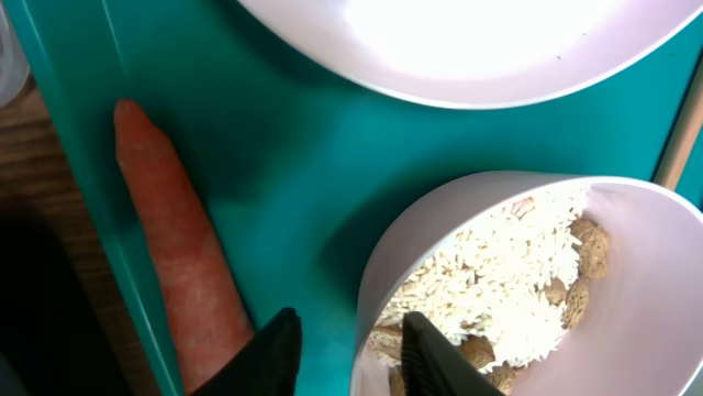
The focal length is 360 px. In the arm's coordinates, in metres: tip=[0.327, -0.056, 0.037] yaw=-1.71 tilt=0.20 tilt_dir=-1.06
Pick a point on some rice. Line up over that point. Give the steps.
Rice: pixel (475, 287)
Going straight down, the gripper lands at: (332, 253)
Error right in the image ~ 0.046 m
Error up in the image ~ -0.006 m
Image right, in the arm's axes = (cos(yaw), sin(yaw)) = (cos(-1.71), sin(-1.71)) = (-0.139, -0.990)
Image up, in the arm's axes = (-sin(yaw), cos(yaw)) = (0.990, -0.139)
Move = error right * image right + error up * image up = 0.046 * (-0.139, -0.990) + (-0.006) * (0.990, -0.139) = (-0.012, -0.045) m
Goal = tip + move = (0.327, -0.056) + (-0.012, -0.045) = (0.315, -0.101) m
Distance to move = sqrt((-0.012)**2 + (-0.045)**2) = 0.047 m
Lined up already (within 0.02 m)? 0.047 >= 0.02, so no
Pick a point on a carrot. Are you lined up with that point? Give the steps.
Carrot: pixel (205, 314)
Going straight down, the gripper lands at: (332, 253)
Error right in the image ~ -0.042 m
Error up in the image ~ -0.008 m
Image right, in the arm's axes = (cos(yaw), sin(yaw)) = (cos(-1.71), sin(-1.71)) = (-0.139, -0.990)
Image up, in the arm's axes = (-sin(yaw), cos(yaw)) = (0.990, -0.139)
Move = error right * image right + error up * image up = -0.042 * (-0.139, -0.990) + (-0.008) * (0.990, -0.139) = (-0.002, 0.043) m
Goal = tip + move = (0.327, -0.056) + (-0.002, 0.043) = (0.325, -0.013) m
Distance to move = sqrt((-0.002)**2 + 0.043**2) = 0.043 m
Lined up (within 0.02 m)? 0.043 >= 0.02, so no
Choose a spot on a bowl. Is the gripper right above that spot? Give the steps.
Bowl: pixel (631, 352)
Going straight down, the gripper lands at: (332, 253)
Error right in the image ~ 0.094 m
Error up in the image ~ -0.022 m
Image right, in the arm's axes = (cos(yaw), sin(yaw)) = (cos(-1.71), sin(-1.71)) = (-0.139, -0.990)
Image up, in the arm's axes = (-sin(yaw), cos(yaw)) = (0.990, -0.139)
Move = error right * image right + error up * image up = 0.094 * (-0.139, -0.990) + (-0.022) * (0.990, -0.139) = (-0.035, -0.090) m
Goal = tip + move = (0.327, -0.056) + (-0.035, -0.090) = (0.292, -0.146) m
Distance to move = sqrt((-0.035)**2 + (-0.090)**2) = 0.097 m
Lined up (within 0.02 m)? 0.097 >= 0.02, so no
